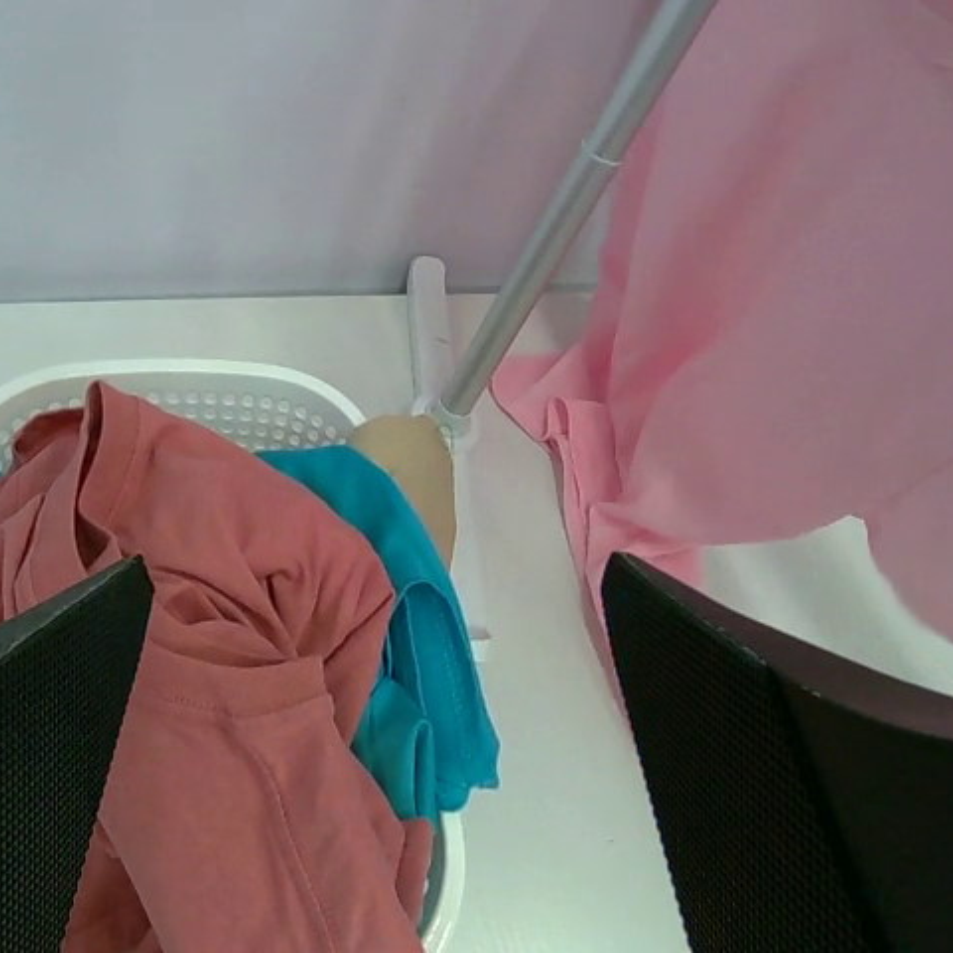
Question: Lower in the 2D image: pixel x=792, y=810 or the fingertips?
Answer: In the 2D image, pixel x=792, y=810 appears lower than the fingertips.

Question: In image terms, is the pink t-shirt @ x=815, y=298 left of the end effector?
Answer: no

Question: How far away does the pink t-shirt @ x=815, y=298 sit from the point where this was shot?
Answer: Depth: 38.4 cm.

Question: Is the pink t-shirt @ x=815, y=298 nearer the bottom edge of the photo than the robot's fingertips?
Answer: No.

